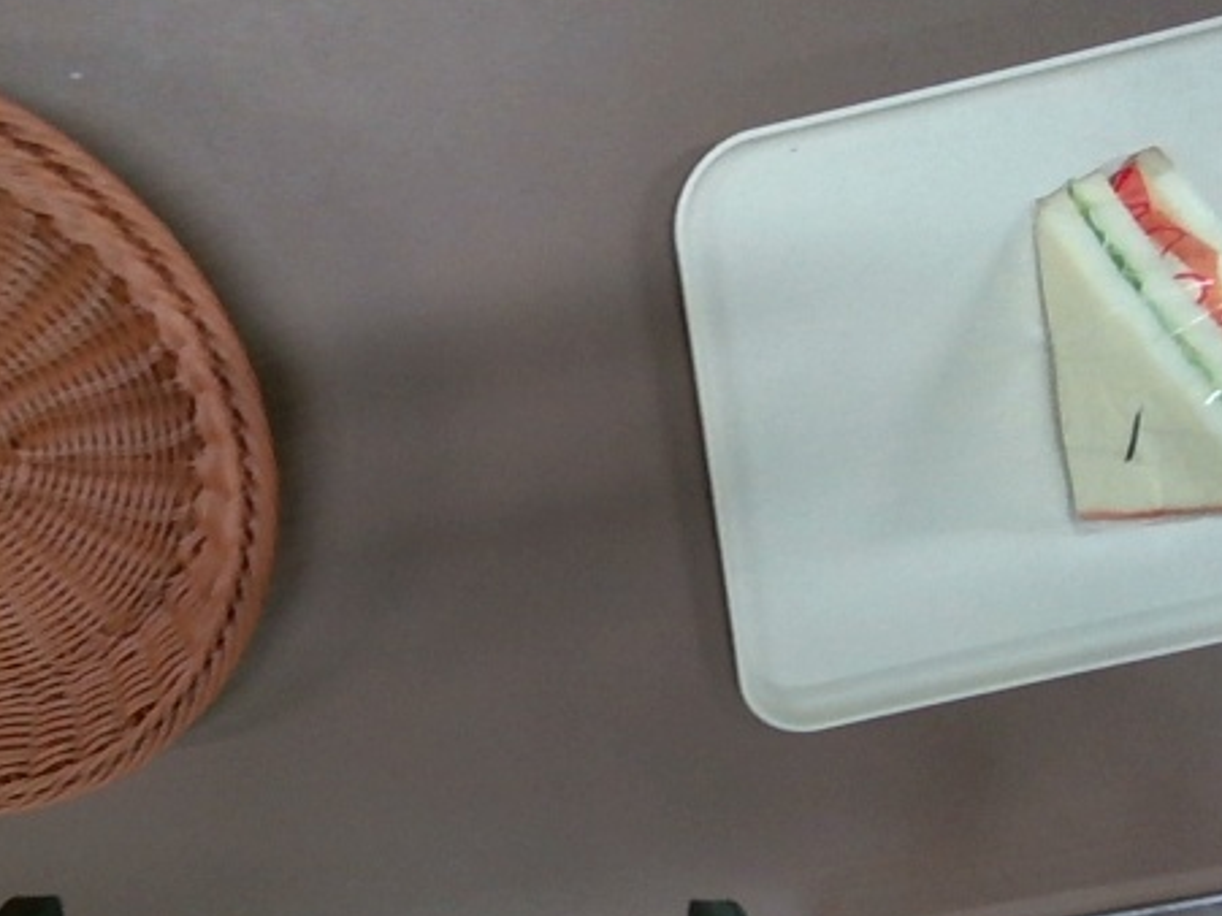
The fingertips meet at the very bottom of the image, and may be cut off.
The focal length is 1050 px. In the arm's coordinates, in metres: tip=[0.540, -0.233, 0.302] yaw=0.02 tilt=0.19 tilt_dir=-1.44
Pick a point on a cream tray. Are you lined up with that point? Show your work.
Cream tray: at (860, 402)
Where the gripper would land: (413, 452)
Error right in the image ≈ 0.188 m
Error up in the image ≈ 0.018 m
Image right, in the arm's axes = (cos(yaw), sin(yaw)) = (cos(0.02), sin(0.02)) = (1.000, 0.020)
Image up, in the arm's axes = (-sin(yaw), cos(yaw)) = (-0.020, 1.000)
Move = error right × image right + error up × image up = 0.188 × (1.000, 0.020) + 0.018 × (-0.020, 1.000) = (0.188, 0.022) m
New position = tip + move = (0.540, -0.233) + (0.188, 0.022) = (0.728, -0.211) m
Distance to move = √(0.188² + 0.022²) = 0.189 m
Lined up (within 0.02 m)? 0.189 ≥ 0.02, so no
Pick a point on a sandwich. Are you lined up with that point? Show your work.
Sandwich: at (1174, 350)
Where the gripper would land: (413, 452)
Error right in the image ≈ 0.274 m
Error up in the image ≈ 0.048 m
Image right, in the arm's axes = (cos(yaw), sin(yaw)) = (cos(0.02), sin(0.02)) = (1.000, 0.020)
Image up, in the arm's axes = (-sin(yaw), cos(yaw)) = (-0.020, 1.000)
Move = error right × image right + error up × image up = 0.274 × (1.000, 0.020) + 0.048 × (-0.020, 1.000) = (0.273, 0.053) m
New position = tip + move = (0.540, -0.233) + (0.273, 0.053) = (0.813, -0.180) m
Distance to move = √(0.273² + 0.053²) = 0.278 m
Lined up (within 0.02 m)? 0.278 ≥ 0.02, so no
